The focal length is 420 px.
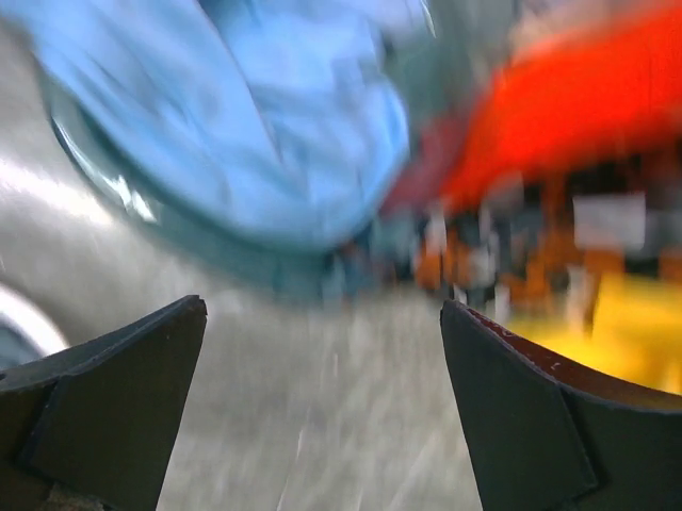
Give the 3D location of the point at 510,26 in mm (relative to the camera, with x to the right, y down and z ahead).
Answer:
(176, -238, 423)

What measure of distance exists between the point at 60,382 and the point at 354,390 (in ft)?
1.06

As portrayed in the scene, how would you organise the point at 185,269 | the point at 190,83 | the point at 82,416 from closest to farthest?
the point at 82,416 → the point at 190,83 → the point at 185,269

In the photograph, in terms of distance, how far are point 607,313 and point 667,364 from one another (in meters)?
0.07

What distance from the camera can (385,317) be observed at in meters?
0.39

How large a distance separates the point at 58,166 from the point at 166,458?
0.24m

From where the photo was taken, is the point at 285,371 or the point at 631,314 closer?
the point at 285,371

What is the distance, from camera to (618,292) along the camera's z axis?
0.42 meters

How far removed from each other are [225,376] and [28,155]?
20.5 cm

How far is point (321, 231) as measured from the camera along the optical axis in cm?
33.4

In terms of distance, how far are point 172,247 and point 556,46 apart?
0.28 m

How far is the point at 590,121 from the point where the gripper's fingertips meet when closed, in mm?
168

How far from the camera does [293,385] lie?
1.149 ft

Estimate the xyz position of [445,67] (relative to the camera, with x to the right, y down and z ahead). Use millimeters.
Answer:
(107, -191, 416)

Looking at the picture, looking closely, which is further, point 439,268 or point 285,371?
point 285,371

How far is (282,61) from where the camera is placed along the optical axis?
0.30 m

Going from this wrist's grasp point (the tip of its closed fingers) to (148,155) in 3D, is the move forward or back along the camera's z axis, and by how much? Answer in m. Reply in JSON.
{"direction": "forward", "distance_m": 0.097}

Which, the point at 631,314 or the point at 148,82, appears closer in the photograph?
the point at 148,82

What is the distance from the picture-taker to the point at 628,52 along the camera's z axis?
0.19 meters

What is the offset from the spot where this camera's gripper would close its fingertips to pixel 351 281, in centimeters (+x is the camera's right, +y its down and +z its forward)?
(1.5, 0.2, 19.5)

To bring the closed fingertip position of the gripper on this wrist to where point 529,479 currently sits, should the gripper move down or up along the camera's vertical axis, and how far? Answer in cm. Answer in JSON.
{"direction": "down", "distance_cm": 2.5}

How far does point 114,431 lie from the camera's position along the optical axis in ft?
0.30

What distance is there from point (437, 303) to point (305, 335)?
0.14 metres

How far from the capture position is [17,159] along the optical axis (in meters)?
0.27

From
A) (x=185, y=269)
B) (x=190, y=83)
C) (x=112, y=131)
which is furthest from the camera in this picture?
(x=185, y=269)

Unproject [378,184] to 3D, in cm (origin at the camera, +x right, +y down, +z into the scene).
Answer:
(3.3, -6.1, 34.9)

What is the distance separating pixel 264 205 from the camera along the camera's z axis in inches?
11.91
